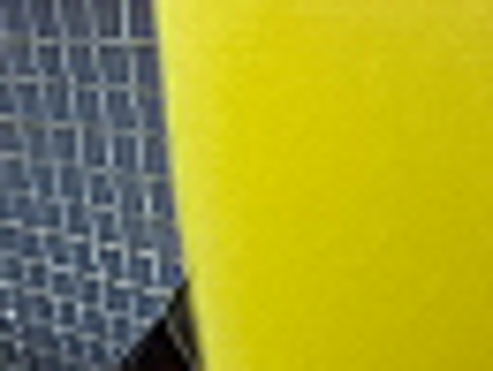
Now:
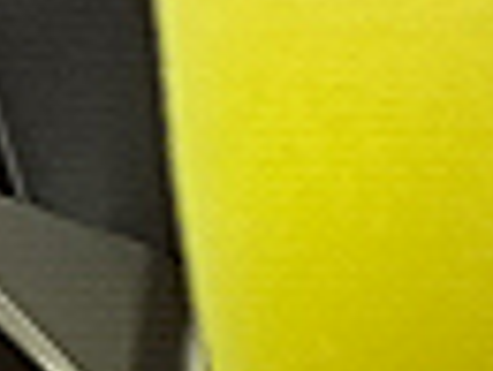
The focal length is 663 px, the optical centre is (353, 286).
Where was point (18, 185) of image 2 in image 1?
out of view
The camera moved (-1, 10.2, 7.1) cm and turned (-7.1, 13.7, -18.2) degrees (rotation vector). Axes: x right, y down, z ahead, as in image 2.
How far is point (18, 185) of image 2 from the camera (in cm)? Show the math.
In image 1: out of view, so can't triangulate
Depth by eye ≈ 42.8 cm
